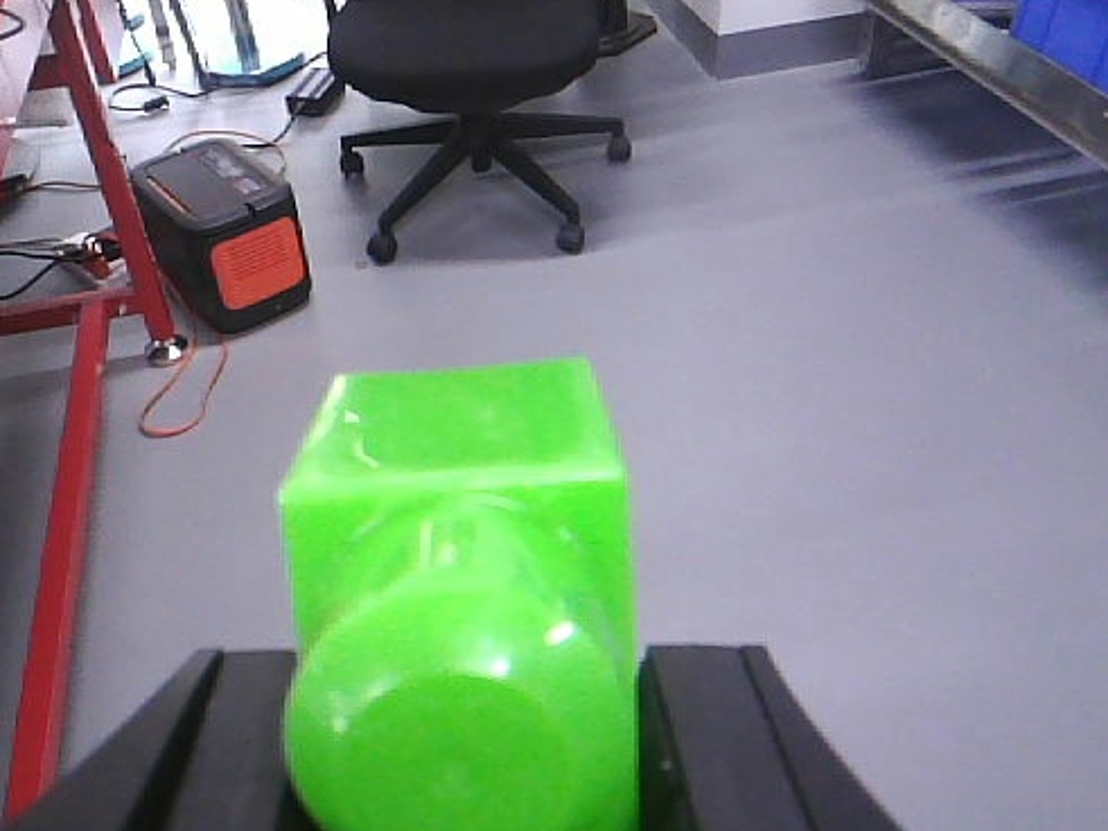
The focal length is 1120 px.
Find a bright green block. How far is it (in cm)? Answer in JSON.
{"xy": [465, 719], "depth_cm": 8.6}
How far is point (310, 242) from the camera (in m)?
2.310
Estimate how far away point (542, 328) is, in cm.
201.0
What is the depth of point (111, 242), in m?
2.298
